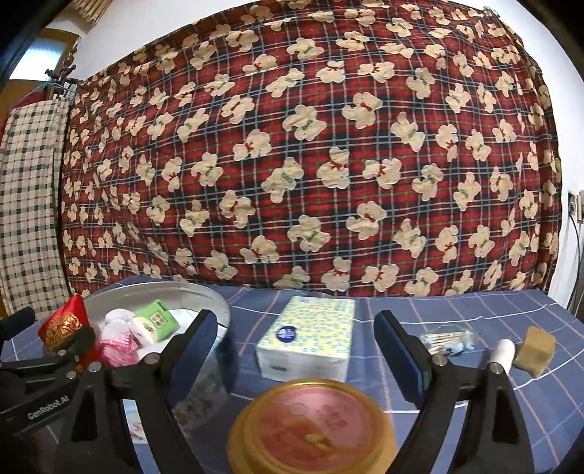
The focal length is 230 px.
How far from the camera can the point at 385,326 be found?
97 mm

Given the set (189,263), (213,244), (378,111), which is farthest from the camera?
(189,263)

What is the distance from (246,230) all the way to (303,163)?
0.17m

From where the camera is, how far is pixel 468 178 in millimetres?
345

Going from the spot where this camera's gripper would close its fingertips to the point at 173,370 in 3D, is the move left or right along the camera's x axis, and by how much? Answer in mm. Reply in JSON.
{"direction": "left", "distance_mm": 45}

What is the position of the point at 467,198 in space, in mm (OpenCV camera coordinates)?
(358, -111, 355)

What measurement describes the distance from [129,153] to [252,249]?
42.9 centimetres

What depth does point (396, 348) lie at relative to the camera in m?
0.08

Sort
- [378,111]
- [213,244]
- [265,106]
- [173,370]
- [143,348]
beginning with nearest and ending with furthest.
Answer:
1. [173,370]
2. [143,348]
3. [378,111]
4. [265,106]
5. [213,244]

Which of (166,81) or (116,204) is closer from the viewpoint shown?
(166,81)

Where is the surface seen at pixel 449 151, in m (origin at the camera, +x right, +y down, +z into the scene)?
(0.306, -0.198, 0.334)

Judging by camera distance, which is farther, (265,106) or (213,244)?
(213,244)

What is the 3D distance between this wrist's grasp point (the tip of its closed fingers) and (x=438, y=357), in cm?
8.3

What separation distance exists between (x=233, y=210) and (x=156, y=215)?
20.6 centimetres

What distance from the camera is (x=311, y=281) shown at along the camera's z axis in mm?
451

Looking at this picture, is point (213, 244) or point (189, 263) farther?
point (189, 263)

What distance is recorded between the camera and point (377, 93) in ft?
1.04

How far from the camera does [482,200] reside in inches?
13.60

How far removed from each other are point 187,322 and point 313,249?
0.858ft

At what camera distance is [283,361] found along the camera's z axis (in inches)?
8.22

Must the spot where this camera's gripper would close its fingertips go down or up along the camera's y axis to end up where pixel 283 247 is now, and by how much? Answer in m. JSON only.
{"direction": "up", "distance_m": 0.044}

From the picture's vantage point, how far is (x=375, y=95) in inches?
12.57

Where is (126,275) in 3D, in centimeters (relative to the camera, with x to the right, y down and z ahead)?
(-54.0, 7.6, 56.8)

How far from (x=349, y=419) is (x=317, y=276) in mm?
335

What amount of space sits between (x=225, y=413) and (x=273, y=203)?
34.4 cm

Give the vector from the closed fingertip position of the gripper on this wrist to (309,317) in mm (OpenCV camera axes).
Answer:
(16, 42, 129)

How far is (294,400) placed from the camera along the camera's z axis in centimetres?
13.8
